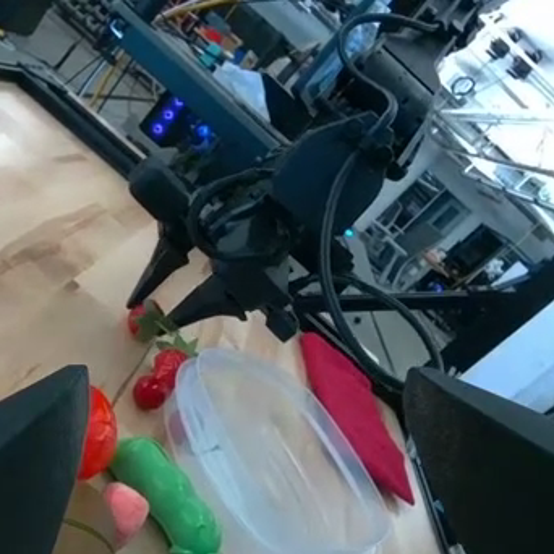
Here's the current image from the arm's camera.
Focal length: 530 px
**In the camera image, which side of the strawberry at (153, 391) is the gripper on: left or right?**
right

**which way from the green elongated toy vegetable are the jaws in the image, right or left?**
right

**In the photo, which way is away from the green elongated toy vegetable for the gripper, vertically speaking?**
up

